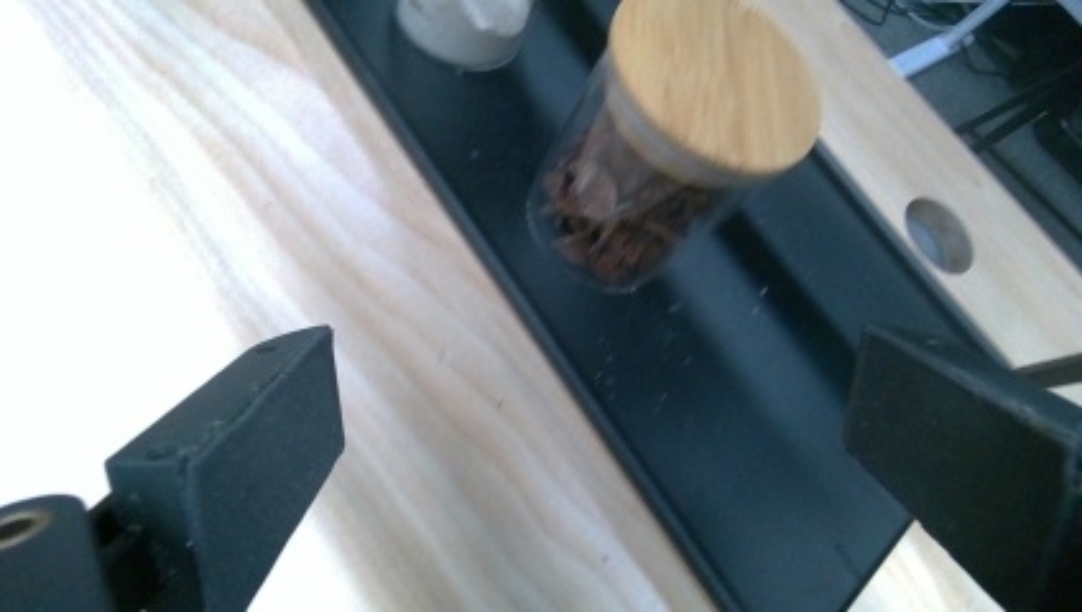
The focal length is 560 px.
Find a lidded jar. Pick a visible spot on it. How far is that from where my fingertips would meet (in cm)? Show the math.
Where the fingertips would meet: at (584, 338), depth ≈ 11.2 cm
Lidded jar: at (677, 146), depth ≈ 14.3 cm
Ahead = object depth − fingertip depth = 14.3 − 11.2 = 3.1 cm
Right of the fingertips ≈ 2.7 cm
Down from the fingertips ≈ -4.8 cm
Straight-line distance = √(ahead² + right² + down²) = √(3.1² + 2.7² + (-4.8)²) = 6.3 cm
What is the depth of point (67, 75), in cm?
19.8
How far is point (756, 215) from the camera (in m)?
0.261
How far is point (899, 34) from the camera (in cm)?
159.9
